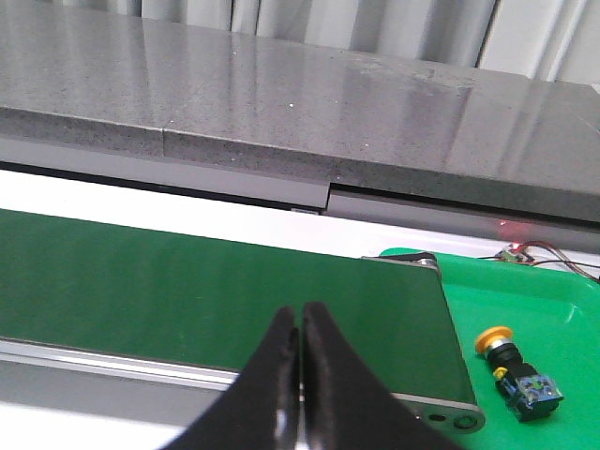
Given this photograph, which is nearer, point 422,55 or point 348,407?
point 348,407

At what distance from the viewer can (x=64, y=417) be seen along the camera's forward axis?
0.35m

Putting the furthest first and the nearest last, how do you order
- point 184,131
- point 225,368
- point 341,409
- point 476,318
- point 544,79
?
point 544,79, point 184,131, point 476,318, point 225,368, point 341,409

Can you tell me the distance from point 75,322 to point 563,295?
0.50 meters

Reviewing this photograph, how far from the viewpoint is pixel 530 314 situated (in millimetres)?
509

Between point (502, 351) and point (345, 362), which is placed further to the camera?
point (502, 351)

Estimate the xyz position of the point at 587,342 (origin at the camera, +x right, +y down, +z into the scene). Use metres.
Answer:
(0.302, 0.133, 0.483)

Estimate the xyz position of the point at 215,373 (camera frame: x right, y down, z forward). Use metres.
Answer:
(-0.057, 0.111, 0.324)

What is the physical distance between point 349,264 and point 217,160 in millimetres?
249

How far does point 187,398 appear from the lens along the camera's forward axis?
37.7 centimetres

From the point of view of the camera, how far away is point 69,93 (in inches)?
24.84

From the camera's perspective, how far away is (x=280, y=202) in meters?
0.64

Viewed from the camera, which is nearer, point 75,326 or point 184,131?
point 75,326

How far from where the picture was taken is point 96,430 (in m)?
0.35

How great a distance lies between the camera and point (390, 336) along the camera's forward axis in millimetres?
367

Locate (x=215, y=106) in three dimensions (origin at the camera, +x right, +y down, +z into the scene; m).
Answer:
(-0.117, -0.155, 0.664)

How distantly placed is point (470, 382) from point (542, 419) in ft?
0.37

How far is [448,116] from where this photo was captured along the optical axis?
0.76 meters

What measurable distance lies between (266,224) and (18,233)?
27.9 cm

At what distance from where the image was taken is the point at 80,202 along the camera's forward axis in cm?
58.9

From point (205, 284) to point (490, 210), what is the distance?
41.3 cm

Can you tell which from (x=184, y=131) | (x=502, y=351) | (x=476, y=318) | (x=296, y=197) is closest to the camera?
(x=502, y=351)

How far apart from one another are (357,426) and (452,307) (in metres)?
0.47
